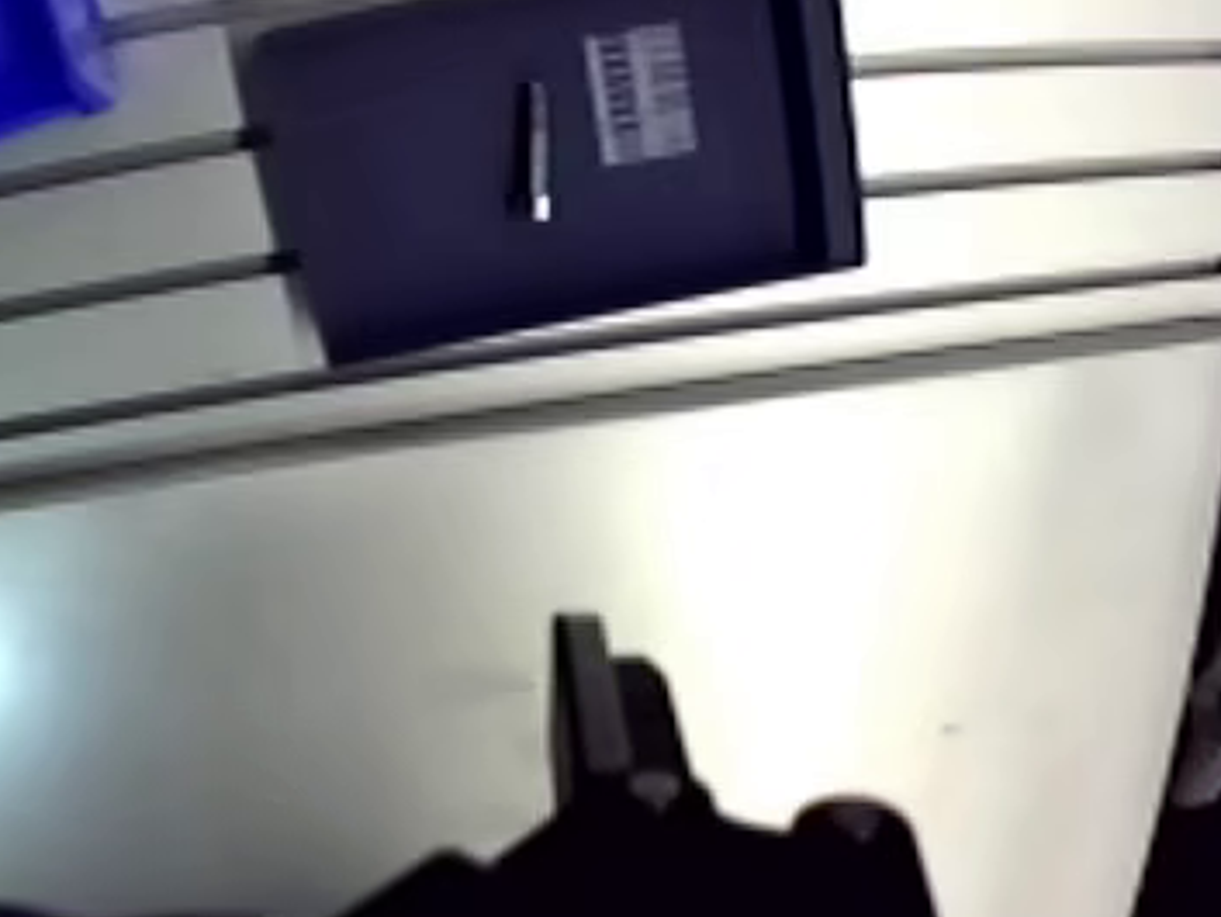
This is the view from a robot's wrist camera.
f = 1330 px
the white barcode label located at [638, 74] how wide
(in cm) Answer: ~3.8 centimetres
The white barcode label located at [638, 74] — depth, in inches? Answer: ~18.5 inches
